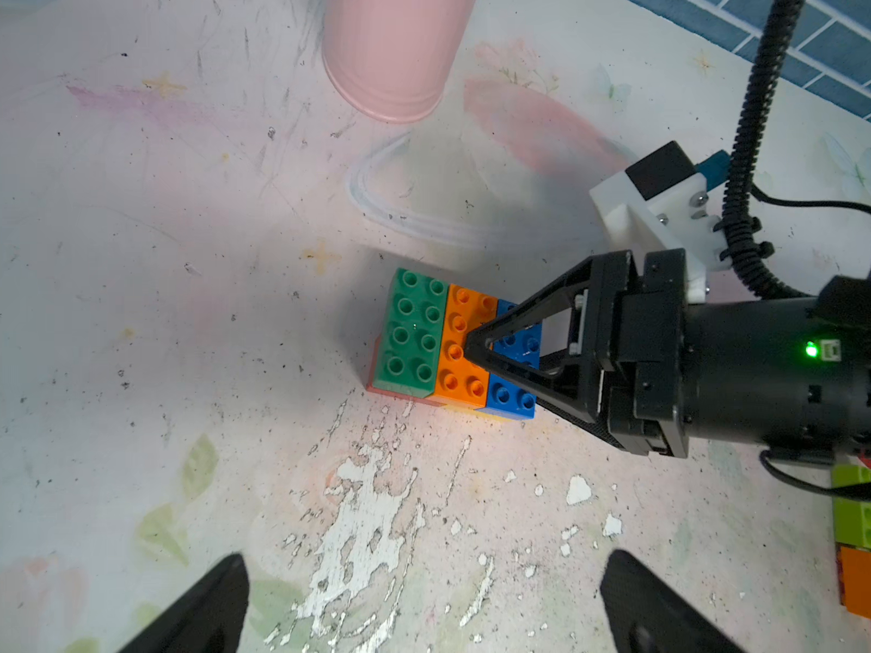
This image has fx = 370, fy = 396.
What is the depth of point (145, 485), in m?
0.190
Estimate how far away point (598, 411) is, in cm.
14.9
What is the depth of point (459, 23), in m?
0.223
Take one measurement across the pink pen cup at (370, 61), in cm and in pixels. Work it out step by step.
Physical span: about 8.9 cm
Opposite edges: (324, 61), (452, 61)
Apparent span = 452 - 324 = 128 px
